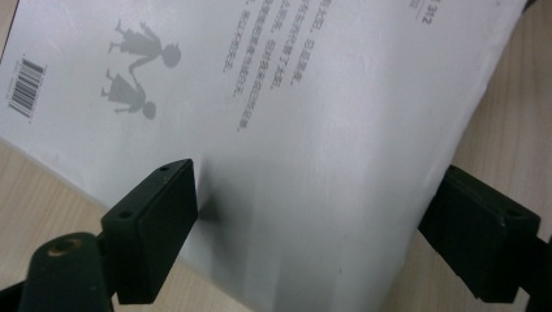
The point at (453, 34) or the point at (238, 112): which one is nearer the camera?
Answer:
point at (453, 34)
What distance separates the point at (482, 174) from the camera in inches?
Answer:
4.9
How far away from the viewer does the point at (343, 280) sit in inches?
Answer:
3.0
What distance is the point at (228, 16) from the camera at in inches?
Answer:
3.7
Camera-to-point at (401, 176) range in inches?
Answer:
2.9
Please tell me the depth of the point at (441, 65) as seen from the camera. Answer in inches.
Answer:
2.7
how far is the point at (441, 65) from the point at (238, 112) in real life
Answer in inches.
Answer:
2.3
